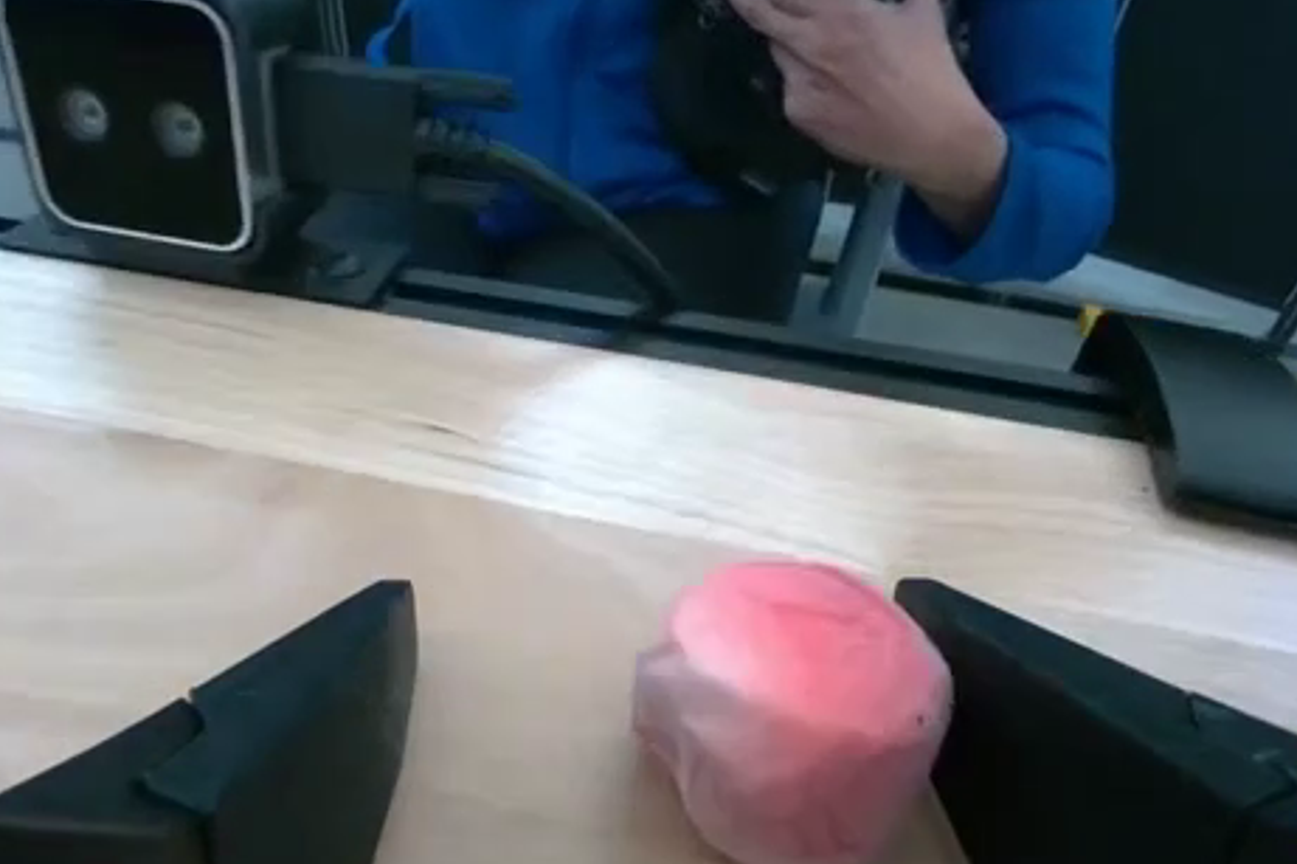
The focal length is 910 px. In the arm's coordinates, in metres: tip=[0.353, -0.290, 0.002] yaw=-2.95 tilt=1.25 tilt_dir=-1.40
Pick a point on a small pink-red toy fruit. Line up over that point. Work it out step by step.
Small pink-red toy fruit: pixel (797, 716)
Where the gripper would land: (655, 660)
Gap right in the picture ≈ 0.008 m
Gap up in the picture ≈ -0.025 m
Picture right, in the arm's axes = (cos(yaw), sin(yaw)) = (cos(-2.95), sin(-2.95)) = (-0.982, -0.190)
Picture up, in the arm's axes = (-sin(yaw), cos(yaw)) = (0.190, -0.982)
Move = gap right * picture right + gap up * picture up = 0.008 * (-0.982, -0.190) + (-0.025) * (0.190, -0.982) = (-0.013, 0.023) m
New position = tip + move = (0.353, -0.290) + (-0.013, 0.023) = (0.340, -0.267) m
Length of the move = sqrt((-0.013)^2 + 0.023^2) = 0.026 m
Lined up already (within 0.02 m)? 0.026 >= 0.02, so no
